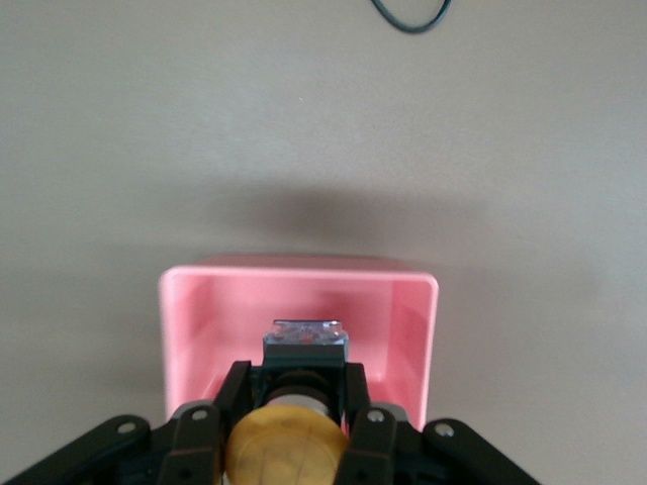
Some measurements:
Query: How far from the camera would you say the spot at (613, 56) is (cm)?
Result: 25.7
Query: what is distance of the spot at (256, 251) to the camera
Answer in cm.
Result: 26.8
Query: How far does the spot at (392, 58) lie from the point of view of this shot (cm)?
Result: 25.0
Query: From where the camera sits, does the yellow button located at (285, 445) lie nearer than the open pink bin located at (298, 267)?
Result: yes
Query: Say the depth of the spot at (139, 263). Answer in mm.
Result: 266
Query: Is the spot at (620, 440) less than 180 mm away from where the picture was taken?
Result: no
